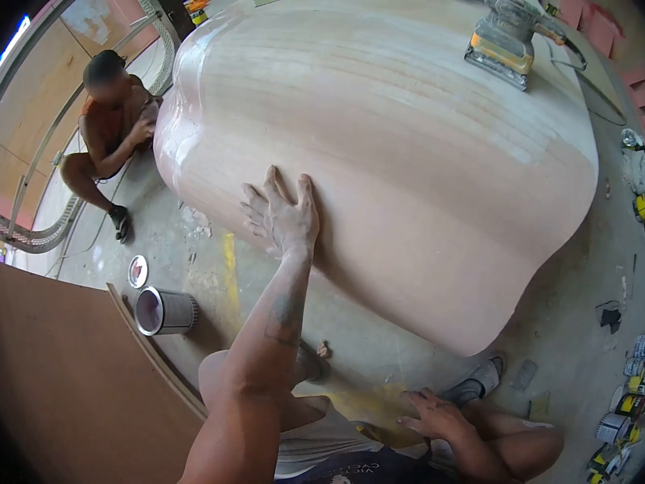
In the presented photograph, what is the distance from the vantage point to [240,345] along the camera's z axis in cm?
26.8

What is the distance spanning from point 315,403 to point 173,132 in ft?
2.382

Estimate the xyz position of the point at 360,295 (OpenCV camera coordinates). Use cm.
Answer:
(6.6, 9.5, 42.9)

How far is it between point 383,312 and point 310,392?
474 millimetres

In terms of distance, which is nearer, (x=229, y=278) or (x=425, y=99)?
(x=425, y=99)

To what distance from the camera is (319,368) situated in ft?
2.255

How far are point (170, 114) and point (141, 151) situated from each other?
2.870 feet

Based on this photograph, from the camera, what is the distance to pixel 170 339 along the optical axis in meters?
0.790

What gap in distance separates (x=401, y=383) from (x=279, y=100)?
799mm

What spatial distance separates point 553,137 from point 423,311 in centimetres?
34.4

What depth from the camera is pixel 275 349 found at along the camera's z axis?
27.9 cm

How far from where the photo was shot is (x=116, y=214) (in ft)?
3.002

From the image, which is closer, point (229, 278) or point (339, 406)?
point (339, 406)

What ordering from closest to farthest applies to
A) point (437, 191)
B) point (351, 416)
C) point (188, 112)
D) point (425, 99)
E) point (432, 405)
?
point (425, 99) < point (437, 191) < point (432, 405) < point (188, 112) < point (351, 416)

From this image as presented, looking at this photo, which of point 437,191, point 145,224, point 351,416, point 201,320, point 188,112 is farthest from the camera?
point 145,224

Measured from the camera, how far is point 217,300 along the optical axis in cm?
80.9

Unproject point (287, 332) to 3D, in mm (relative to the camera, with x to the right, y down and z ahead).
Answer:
(-46, 116, 303)

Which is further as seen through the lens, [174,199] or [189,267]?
[174,199]

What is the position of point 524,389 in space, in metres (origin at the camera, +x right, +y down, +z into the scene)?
(0.706, 0.535, 0.537)

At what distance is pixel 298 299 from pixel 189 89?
52.7 centimetres

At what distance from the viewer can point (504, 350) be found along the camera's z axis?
25.65 inches

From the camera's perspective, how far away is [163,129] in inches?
21.73

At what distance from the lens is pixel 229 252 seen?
857mm
